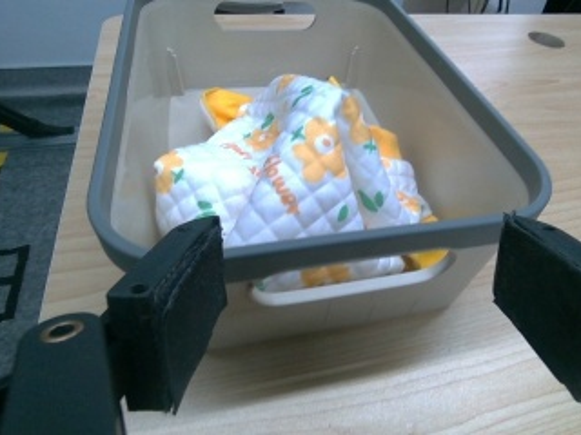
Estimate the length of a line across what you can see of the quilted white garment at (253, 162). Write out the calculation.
True span ~ 11.2 cm
Edges: (156, 175), (376, 146)
Apparent span = sqrt((376 - 156)**2 + (175 - 146)**2) = 222 px
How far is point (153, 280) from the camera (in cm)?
6.8
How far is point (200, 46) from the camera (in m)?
0.33
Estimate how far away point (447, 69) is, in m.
0.24
